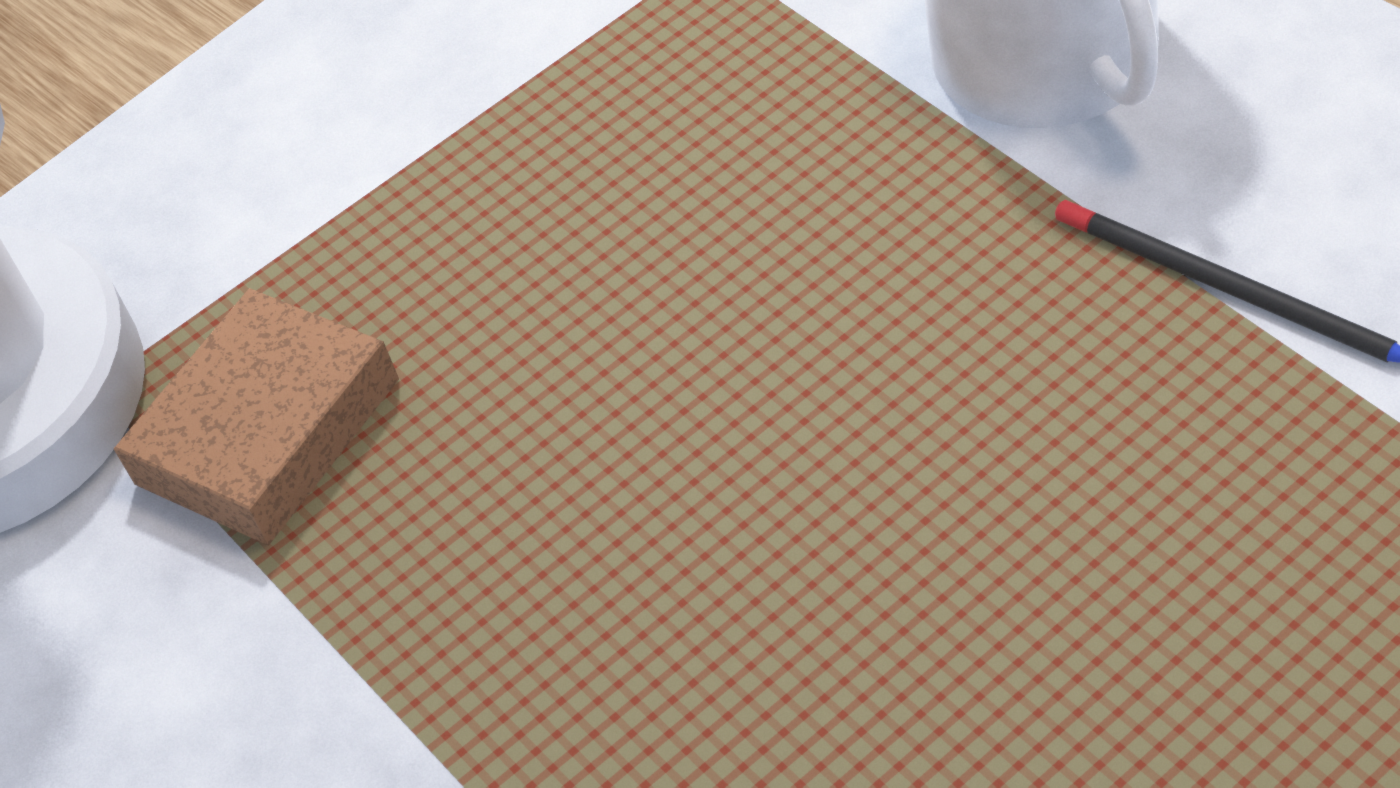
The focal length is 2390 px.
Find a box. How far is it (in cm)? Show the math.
Location: (258, 415)
Opposite edges: (183, 506), (329, 320)
Apparent size = sqrt((329 - 183)^2 + (506 - 320)^2) = 236 px
True size: about 8.8 cm
Distance = focal length * true size / apparent size = 2390 * 8.8 / 236 = 89.1 cm
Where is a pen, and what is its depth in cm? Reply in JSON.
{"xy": [1230, 282], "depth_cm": 86.5}
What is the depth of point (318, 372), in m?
0.884
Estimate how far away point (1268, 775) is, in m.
0.752
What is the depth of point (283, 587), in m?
0.857
